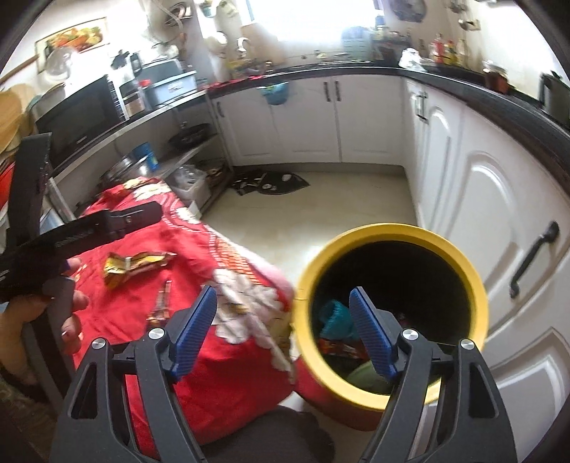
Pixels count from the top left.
The range from the camera to the spot at pixel (165, 78) is 1099 millimeters.
The distance between the camera and the yellow bin @ (409, 279) comes out to 338 millimeters.
From the camera's viewpoint, the farther of the spot at pixel (416, 142) and the spot at pixel (380, 194) is the spot at pixel (380, 194).
The distance between the lens and the spot at pixel (152, 243) is 329 millimeters.
